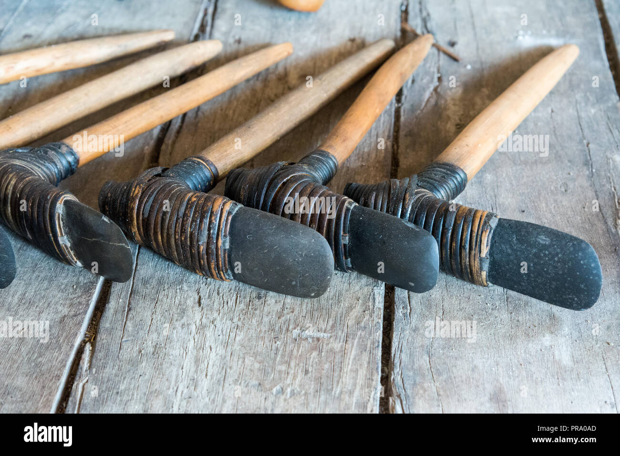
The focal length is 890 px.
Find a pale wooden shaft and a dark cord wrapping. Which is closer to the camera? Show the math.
Pale wooden shaft: pixel (170, 104), depth ≈ 111.8 cm
Dark cord wrapping: pixel (437, 216), depth ≈ 89.4 cm
Compare the depths: 89.4 < 111.8
Answer: dark cord wrapping
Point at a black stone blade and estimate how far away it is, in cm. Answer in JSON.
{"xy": [545, 264], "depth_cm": 84.3}
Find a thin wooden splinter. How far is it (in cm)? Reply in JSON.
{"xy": [434, 44], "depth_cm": 130.8}
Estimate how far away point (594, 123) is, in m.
1.162
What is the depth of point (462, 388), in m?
0.857
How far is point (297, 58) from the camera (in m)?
1.287
